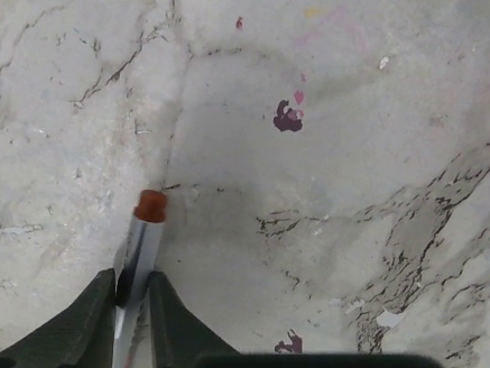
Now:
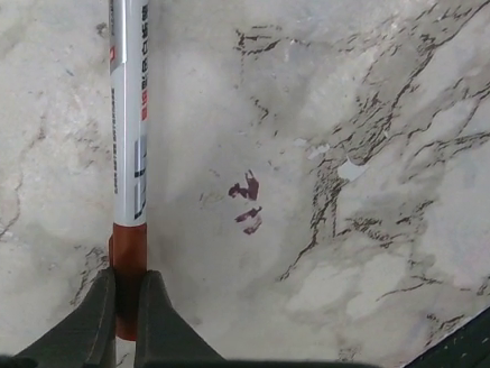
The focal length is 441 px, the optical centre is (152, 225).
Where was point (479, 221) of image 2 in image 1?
out of view
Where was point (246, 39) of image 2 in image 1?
[267, 224]
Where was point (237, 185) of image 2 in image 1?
[281, 343]
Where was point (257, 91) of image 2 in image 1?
[285, 264]
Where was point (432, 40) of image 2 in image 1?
[448, 201]
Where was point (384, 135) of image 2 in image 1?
[416, 285]
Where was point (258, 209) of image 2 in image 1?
hidden
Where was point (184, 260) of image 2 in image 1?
out of view
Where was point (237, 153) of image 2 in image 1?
[276, 316]
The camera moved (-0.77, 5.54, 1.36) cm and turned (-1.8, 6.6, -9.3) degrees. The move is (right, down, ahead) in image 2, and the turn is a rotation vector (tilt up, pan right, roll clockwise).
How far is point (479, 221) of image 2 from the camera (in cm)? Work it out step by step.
Match in image 1: out of view, so can't triangulate
Depth ≈ 14.3 cm
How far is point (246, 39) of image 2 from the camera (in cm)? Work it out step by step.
Match in image 1: (267, 224)
Lens distortion: small
Corrected for the turn = (267, 224) rotated by (1.8, -6.6, 9.3) degrees = (214, 224)
Disparity in y = 224 − 39 = 185 px
Pixels from centre = 224 − 225 = -1 px
Depth = (focal length × move down − pixels from centre × move ahead) ÷ disparity = (441 × 5.54 − (-1) × 1.36) ÷ 185 = (2443.14 − (-1.36)) ÷ 185 = 2444.5 ÷ 185 = 13.2 cm
